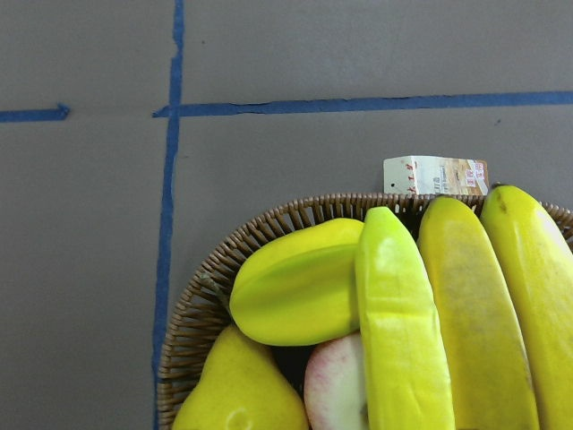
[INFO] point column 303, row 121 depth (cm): 31.6
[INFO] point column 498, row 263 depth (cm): 20.0
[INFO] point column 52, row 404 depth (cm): 30.0
